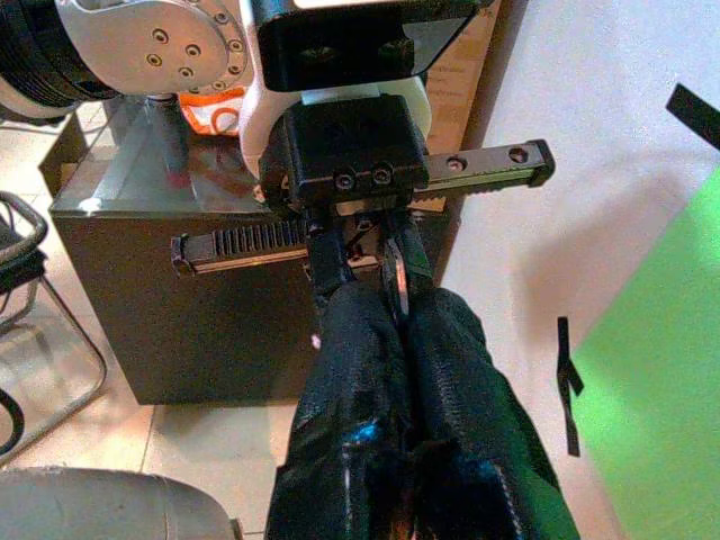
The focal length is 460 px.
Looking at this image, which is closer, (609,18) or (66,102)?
(66,102)

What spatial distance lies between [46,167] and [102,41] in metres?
1.036

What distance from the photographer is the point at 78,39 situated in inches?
7.29

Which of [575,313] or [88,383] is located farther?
[88,383]

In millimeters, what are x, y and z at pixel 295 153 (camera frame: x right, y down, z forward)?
(-18, -30, 122)

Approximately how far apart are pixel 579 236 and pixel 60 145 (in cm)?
114.3

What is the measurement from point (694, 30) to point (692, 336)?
0.682 ft

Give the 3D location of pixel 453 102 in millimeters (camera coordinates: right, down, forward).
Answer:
(124, -215, 596)

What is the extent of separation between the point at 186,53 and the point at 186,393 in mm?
855

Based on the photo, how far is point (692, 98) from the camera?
1.006 ft

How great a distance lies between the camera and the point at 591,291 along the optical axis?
15.98 inches

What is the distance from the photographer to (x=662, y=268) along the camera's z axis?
1.088 ft

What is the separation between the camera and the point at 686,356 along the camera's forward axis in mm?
308

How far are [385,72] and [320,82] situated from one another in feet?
0.061

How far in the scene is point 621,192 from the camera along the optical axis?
371 mm

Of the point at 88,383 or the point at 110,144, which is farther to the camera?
the point at 88,383

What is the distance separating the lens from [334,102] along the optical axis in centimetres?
13.0

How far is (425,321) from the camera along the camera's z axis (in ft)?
0.258

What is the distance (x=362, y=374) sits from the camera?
0.064m

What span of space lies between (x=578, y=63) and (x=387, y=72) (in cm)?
38.4

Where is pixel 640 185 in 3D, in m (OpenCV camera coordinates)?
(0.220, -0.063, 0.352)

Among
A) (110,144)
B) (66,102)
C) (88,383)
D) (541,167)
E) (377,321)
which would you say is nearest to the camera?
(377,321)

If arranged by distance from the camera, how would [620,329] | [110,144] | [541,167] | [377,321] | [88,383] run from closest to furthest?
[377,321] → [541,167] → [620,329] → [110,144] → [88,383]
